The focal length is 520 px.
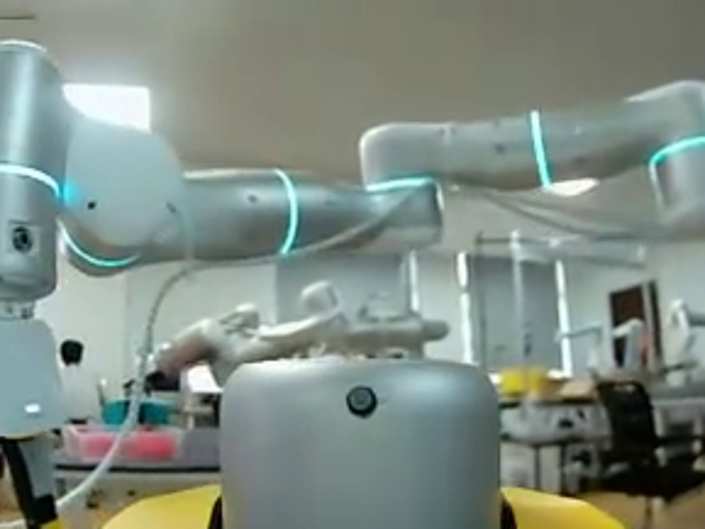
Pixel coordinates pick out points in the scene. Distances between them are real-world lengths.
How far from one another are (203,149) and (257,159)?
430 millimetres

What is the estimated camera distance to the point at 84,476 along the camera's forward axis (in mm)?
1150

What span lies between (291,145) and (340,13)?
1.457 meters

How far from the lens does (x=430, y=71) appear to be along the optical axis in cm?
279.3

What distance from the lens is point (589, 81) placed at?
2.777m

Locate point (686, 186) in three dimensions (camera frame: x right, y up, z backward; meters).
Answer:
(0.383, 0.092, -0.501)

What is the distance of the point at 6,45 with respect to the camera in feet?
0.991

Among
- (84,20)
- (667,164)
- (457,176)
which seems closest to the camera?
(667,164)

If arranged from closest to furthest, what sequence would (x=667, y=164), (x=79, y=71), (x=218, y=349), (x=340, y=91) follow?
1. (x=667, y=164)
2. (x=218, y=349)
3. (x=79, y=71)
4. (x=340, y=91)

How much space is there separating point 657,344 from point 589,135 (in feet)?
17.401

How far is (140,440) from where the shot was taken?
1.357 m

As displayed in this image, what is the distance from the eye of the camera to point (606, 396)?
2420 mm

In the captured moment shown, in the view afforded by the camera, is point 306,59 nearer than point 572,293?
Yes

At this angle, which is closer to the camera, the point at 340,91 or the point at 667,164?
the point at 667,164

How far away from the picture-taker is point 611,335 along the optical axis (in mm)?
4952

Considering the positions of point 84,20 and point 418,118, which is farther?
point 418,118

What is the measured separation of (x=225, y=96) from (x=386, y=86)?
980 mm

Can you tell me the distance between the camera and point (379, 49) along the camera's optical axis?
2605 millimetres

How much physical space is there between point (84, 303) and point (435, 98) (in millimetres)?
3423

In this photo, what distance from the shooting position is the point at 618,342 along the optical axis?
4.958m

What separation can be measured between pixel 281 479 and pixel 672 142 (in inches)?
23.93

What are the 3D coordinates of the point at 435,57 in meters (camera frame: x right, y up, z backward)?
(0.447, 1.141, -2.655)

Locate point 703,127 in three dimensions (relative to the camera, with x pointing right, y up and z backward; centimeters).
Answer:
(40.6, 16.2, -48.6)
